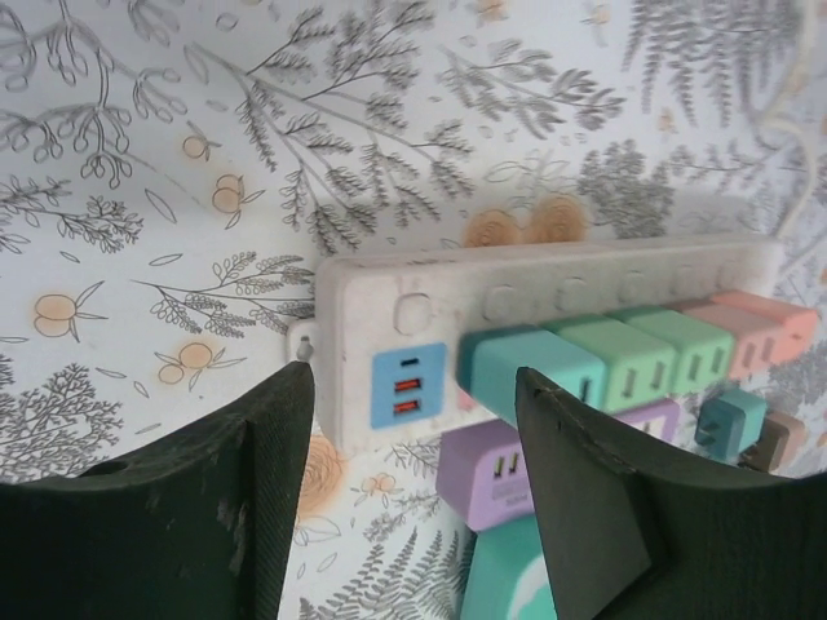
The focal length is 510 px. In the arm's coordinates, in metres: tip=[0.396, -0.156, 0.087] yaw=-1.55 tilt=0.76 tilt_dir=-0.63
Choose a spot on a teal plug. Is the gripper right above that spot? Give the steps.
Teal plug: pixel (492, 355)
Spot straight below the gripper: (352, 331)
Gap right in the image ~ 0.050 m
Gap up in the image ~ -0.013 m
Image right, in the arm's axes = (cos(yaw), sin(yaw)) = (cos(-1.55), sin(-1.55)) = (0.021, -1.000)
Image up, in the arm's axes = (-sin(yaw), cos(yaw)) = (1.000, 0.021)
Move = gap right * image right + gap up * image up = 0.050 * (0.021, -1.000) + (-0.013) * (1.000, 0.021) = (-0.012, -0.050) m
Target = tip + move = (0.396, -0.156) + (-0.012, -0.050) = (0.384, -0.206) m
Distance to move = sqrt((-0.012)**2 + (-0.050)**2) = 0.051 m
Lined up (within 0.02 m)? 0.051 >= 0.02, so no
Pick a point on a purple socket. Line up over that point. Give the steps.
Purple socket: pixel (481, 474)
Spot straight below the gripper: (352, 331)
Gap right in the image ~ 0.065 m
Gap up in the image ~ -0.086 m
Image right, in the arm's axes = (cos(yaw), sin(yaw)) = (cos(-1.55), sin(-1.55)) = (0.021, -1.000)
Image up, in the arm's axes = (-sin(yaw), cos(yaw)) = (1.000, 0.021)
Move = gap right * image right + gap up * image up = 0.065 * (0.021, -1.000) + (-0.086) * (1.000, 0.021) = (-0.085, -0.067) m
Target = tip + move = (0.396, -0.156) + (-0.085, -0.067) = (0.311, -0.223) m
Distance to move = sqrt((-0.085)**2 + (-0.067)**2) = 0.108 m
Lined up already (within 0.02 m)? 0.108 >= 0.02, so no
